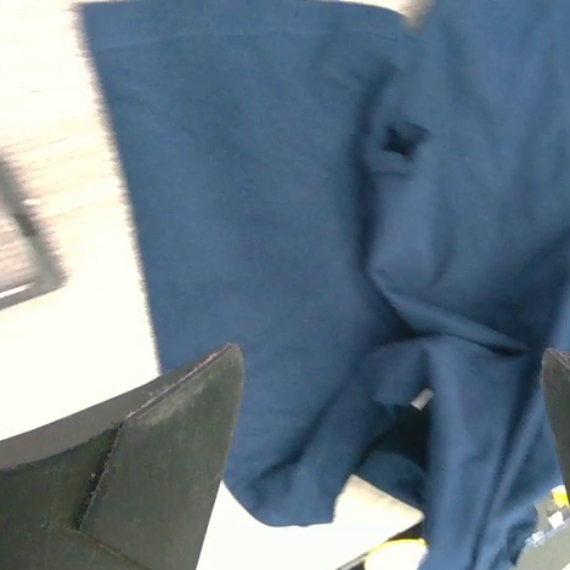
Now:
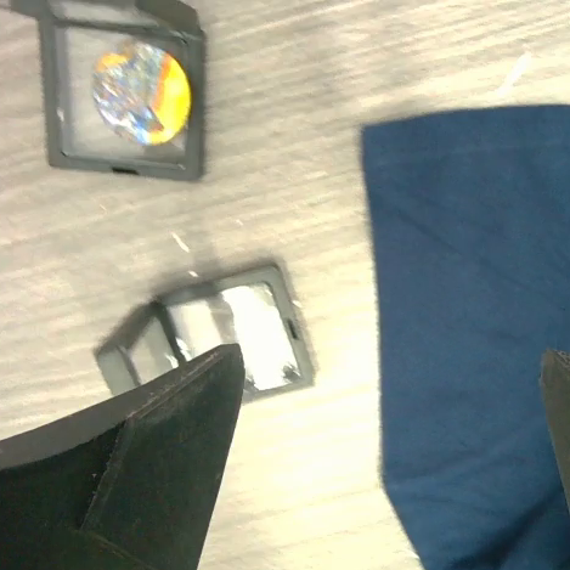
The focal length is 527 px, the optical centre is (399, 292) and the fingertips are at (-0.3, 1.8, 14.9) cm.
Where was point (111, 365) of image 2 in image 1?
out of view
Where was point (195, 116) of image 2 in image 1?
out of view
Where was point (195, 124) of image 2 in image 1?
out of view
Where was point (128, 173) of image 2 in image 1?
out of view
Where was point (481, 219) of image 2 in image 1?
[219, 103]
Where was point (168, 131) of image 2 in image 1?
out of view
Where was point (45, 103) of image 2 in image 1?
out of view
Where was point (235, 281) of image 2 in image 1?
out of view
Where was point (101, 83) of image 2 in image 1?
out of view
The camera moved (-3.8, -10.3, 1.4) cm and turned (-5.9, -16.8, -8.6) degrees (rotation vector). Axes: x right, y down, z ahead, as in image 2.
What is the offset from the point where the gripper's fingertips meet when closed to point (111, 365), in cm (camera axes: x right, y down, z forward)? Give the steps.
Match in image 1: out of view, so can't triangulate
Depth by eye ≈ 21.2 cm
Right of the camera = (x − centre x) × depth / focal length = (111 − 399) × 21.2 / 527 = -11.6 cm
Down from the camera = (y − centre y) × depth / focal length = (365 − 292) × 21.2 / 527 = 2.9 cm
Offset = (right, down, depth) − fingertips = (-11.6, 2.9, 21.2) − (-0.3, 1.8, 14.9) = (-11.3, 1.1, 6.3) cm
Would the fingertips close on that exact spot? no
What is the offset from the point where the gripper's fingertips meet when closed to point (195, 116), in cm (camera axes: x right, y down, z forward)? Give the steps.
Match in image 1: out of view, so can't triangulate
Depth by eye ≈ 24.5 cm
Right of the camera ≈ -9.6 cm
Down from the camera ≈ -8.3 cm
Offset = (right, down, depth) − fingertips = (-9.6, -8.3, 24.5) − (-0.3, 1.8, 14.9) = (-9.3, -10.1, 9.6) cm
Would the fingertips close on that exact spot? no
